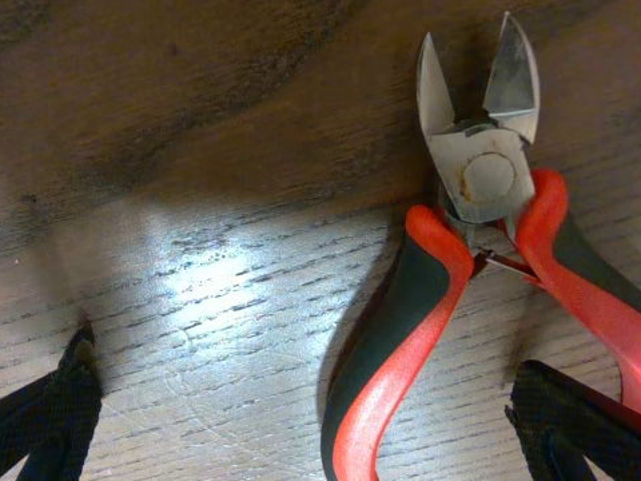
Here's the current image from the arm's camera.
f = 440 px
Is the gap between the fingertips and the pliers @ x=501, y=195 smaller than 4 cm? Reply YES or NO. NO.
